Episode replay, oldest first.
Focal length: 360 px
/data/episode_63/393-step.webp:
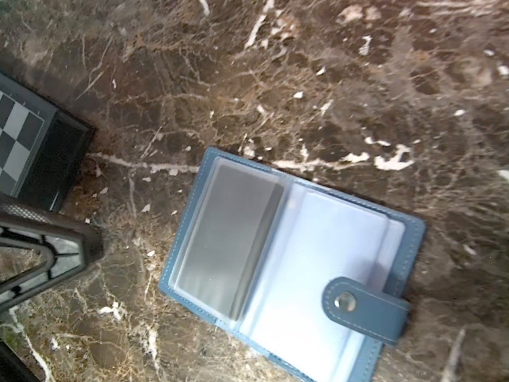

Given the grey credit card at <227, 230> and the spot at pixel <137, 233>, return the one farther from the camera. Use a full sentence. Of the grey credit card at <227, 230> and the spot at pixel <137, 233>, the one farther from the camera is the spot at pixel <137, 233>.
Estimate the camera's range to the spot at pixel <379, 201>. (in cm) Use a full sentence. The distance from the camera to the spot at pixel <379, 201> comes out to 20.4 centimetres.
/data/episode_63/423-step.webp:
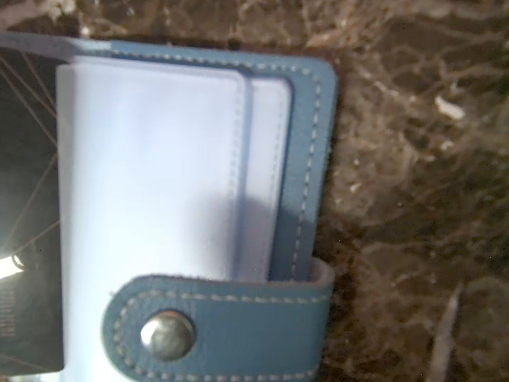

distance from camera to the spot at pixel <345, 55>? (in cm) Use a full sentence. From the viewpoint of this photo, the spot at pixel <345, 55> is 7.9 centimetres away.
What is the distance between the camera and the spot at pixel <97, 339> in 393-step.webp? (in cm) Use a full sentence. The spot at pixel <97, 339> in 393-step.webp sits 28.6 centimetres from the camera.
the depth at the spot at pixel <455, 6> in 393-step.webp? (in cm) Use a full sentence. Measured from the camera, the spot at pixel <455, 6> in 393-step.webp is 21.0 centimetres away.
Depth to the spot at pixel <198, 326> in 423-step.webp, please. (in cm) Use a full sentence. The range from the camera to the spot at pixel <198, 326> in 423-step.webp is 6.7 centimetres.
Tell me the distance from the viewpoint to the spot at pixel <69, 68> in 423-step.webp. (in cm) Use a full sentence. The depth of the spot at pixel <69, 68> in 423-step.webp is 9.5 centimetres.
